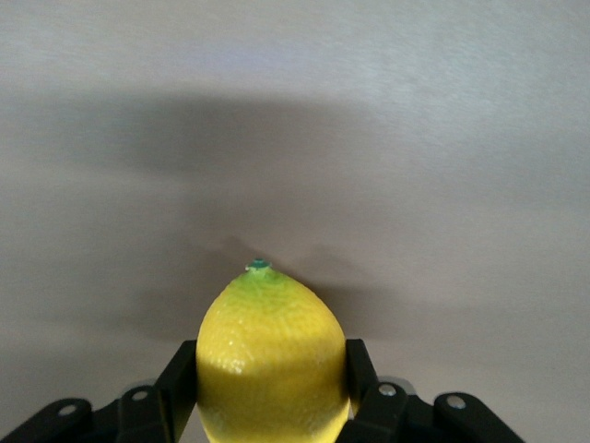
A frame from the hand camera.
Could you tell me how far apart the lemon located at (272, 359) and the point at (62, 22) really are?
15.0 centimetres
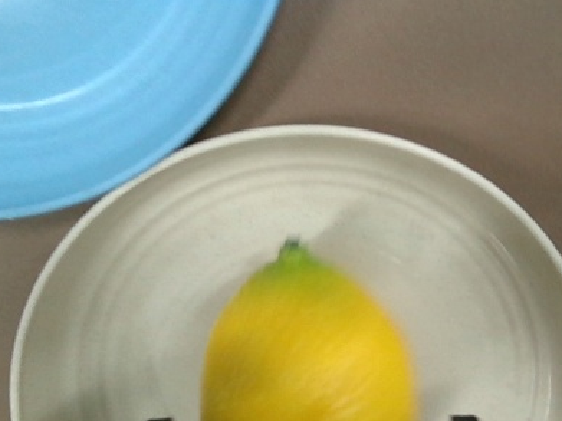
Could you tell me how far apart the point at (2, 72) and the lemon located at (306, 398) really are?
14.4 centimetres
